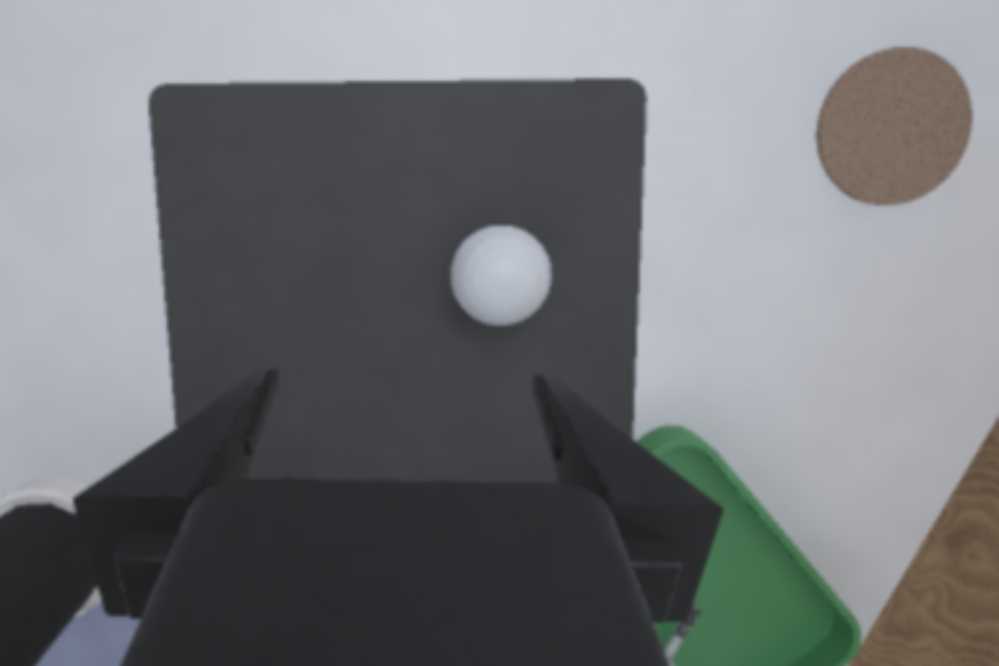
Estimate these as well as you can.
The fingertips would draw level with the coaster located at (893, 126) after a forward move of twenty-four centimetres.
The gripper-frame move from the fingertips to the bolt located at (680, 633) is eighteen centimetres right, twenty-nine centimetres down and fourteen centimetres forward.
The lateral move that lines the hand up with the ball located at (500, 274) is five centimetres right.
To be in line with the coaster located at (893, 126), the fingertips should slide twenty-nine centimetres right.
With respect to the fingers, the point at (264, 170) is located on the left.
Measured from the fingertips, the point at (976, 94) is forty-two centimetres away.
